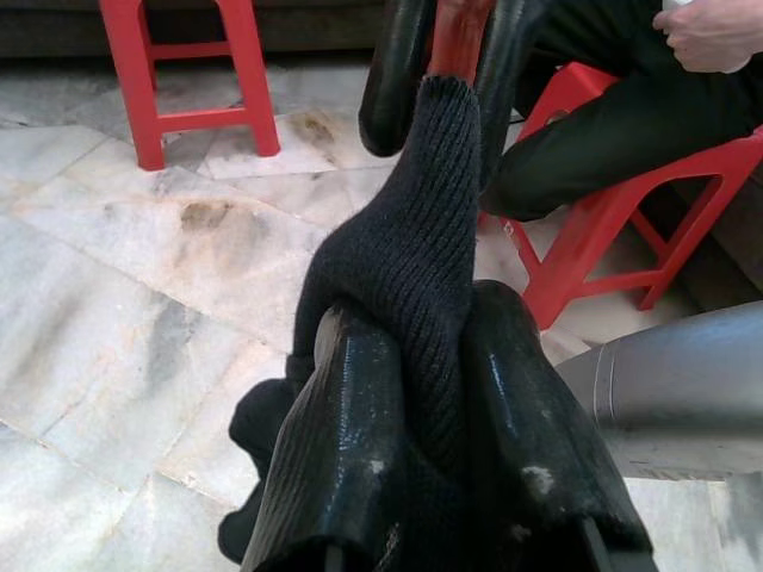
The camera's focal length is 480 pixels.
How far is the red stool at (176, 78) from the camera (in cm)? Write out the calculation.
Real span ≈ 30.4 cm
Endpoints: (122, 89), (262, 63)
Apparent span = √((262 − 122)² + (89 − 63)²) = 142 px
Distance = focal length × real span / apparent span = 480 × 30.4 / 142 = 102.8 cm
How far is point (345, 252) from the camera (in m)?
0.080
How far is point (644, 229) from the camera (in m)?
1.083
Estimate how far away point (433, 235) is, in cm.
7.4
